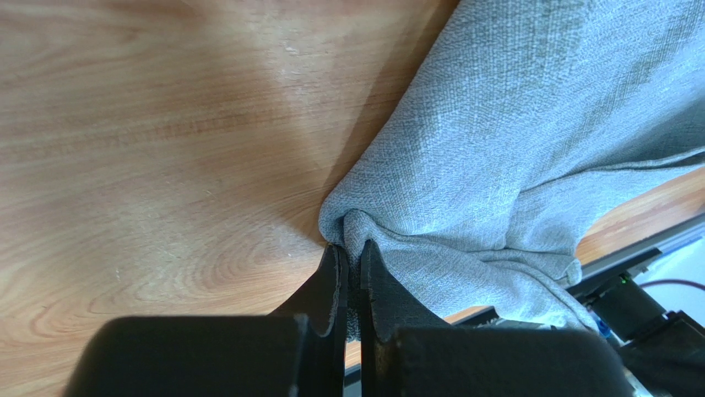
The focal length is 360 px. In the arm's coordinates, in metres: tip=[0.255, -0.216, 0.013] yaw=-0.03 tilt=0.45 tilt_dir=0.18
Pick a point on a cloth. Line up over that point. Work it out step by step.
Cloth: pixel (544, 124)
Going straight down, the gripper lands at: (349, 237)
Gap right in the image ~ 0.087 m
Gap up in the image ~ 0.037 m
Image right, in the arm's axes = (cos(yaw), sin(yaw)) = (cos(-0.03), sin(-0.03)) = (1.000, -0.030)
Image up, in the arm's axes = (-sin(yaw), cos(yaw)) = (0.030, 1.000)
Move = gap right * image right + gap up * image up = 0.087 * (1.000, -0.030) + 0.037 * (0.030, 1.000) = (0.088, 0.034) m
Goal = tip + move = (0.255, -0.216) + (0.088, 0.034) = (0.343, -0.182) m
Length of the move = sqrt(0.088**2 + 0.034**2) = 0.094 m
Lined up to begin with (within 0.02 m)? 0.094 >= 0.02, so no
